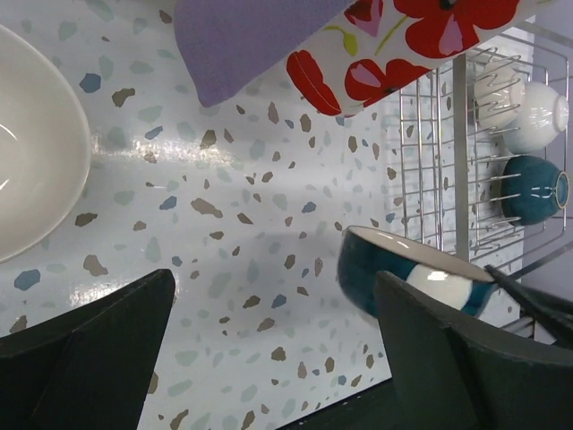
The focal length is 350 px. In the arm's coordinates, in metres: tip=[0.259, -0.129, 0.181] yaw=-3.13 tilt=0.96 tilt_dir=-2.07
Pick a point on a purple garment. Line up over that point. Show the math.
Purple garment: pixel (229, 39)
Spot straight below the gripper: (162, 239)
Offset right in the picture ≈ -0.011 m (measured parallel to the ground, though from here the point appears right of the landing spot)
Offset up in the picture ≈ 0.103 m
Picture right, in the arm's axes = (cos(yaw), sin(yaw)) = (cos(-3.13), sin(-3.13)) = (-1.000, -0.012)
Picture up, in the arm's axes = (-sin(yaw), cos(yaw)) = (0.012, -1.000)
Move = offset right * picture right + offset up * picture up = -0.011 * (-1.000, -0.012) + 0.103 * (0.012, -1.000) = (0.012, -0.103) m
Goal = tip + move = (0.259, -0.129) + (0.012, -0.103) = (0.271, -0.232) m
Length of the move = sqrt(0.012^2 + (-0.103)^2) = 0.104 m
Lined up already (within 0.02 m)? 0.104 >= 0.02, so no
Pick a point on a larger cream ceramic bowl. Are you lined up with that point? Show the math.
Larger cream ceramic bowl: pixel (45, 130)
Spot straight below the gripper: (162, 239)
Offset right in the picture ≈ -0.078 m
Offset up in the picture ≈ 0.071 m
Picture right, in the arm's axes = (cos(yaw), sin(yaw)) = (cos(-3.13), sin(-3.13)) = (-1.000, -0.012)
Picture up, in the arm's axes = (-sin(yaw), cos(yaw)) = (0.012, -1.000)
Move = offset right * picture right + offset up * picture up = -0.078 * (-1.000, -0.012) + 0.071 * (0.012, -1.000) = (0.079, -0.070) m
Goal = tip + move = (0.259, -0.129) + (0.079, -0.070) = (0.338, -0.199) m
Length of the move = sqrt(0.079^2 + (-0.070)^2) = 0.106 m
Lined up (within 0.02 m)? 0.106 >= 0.02, so no
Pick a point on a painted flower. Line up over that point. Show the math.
Painted flower: pixel (444, 30)
Spot straight below the gripper: (162, 239)
Offset right in the picture ≈ 0.083 m
Offset up in the picture ≈ 0.116 m
Picture right, in the arm's axes = (cos(yaw), sin(yaw)) = (cos(-3.13), sin(-3.13)) = (-1.000, -0.012)
Picture up, in the arm's axes = (-sin(yaw), cos(yaw)) = (0.012, -1.000)
Move = offset right * picture right + offset up * picture up = 0.083 * (-1.000, -0.012) + 0.116 * (0.012, -1.000) = (-0.082, -0.117) m
Goal = tip + move = (0.259, -0.129) + (-0.082, -0.117) = (0.177, -0.246) m
Length of the move = sqrt((-0.082)^2 + (-0.117)^2) = 0.143 m
Lined up already (within 0.02 m)? 0.143 >= 0.02, so no
